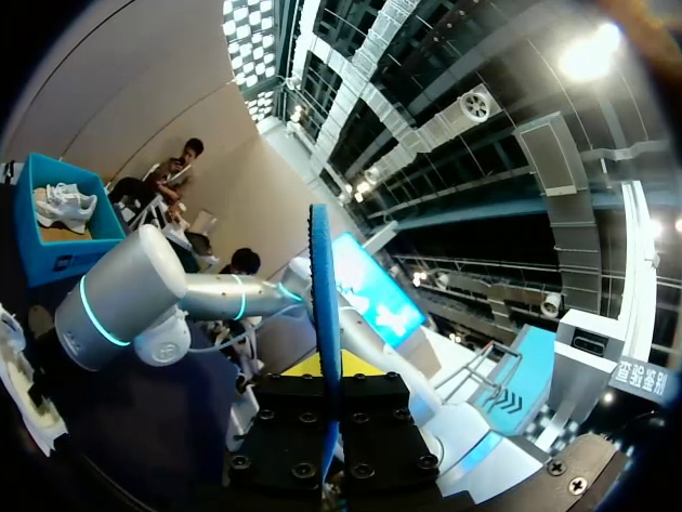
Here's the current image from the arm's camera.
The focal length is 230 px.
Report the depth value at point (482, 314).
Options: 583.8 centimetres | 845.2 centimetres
583.8 centimetres
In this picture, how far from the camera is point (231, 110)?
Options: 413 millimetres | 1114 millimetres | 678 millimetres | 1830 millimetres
1830 millimetres
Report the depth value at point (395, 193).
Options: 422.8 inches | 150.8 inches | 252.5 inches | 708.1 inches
252.5 inches
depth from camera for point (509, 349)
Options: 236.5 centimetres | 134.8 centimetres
134.8 centimetres
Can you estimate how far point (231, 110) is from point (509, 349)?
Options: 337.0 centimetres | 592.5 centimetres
337.0 centimetres
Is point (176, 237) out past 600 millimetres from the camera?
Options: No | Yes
Yes
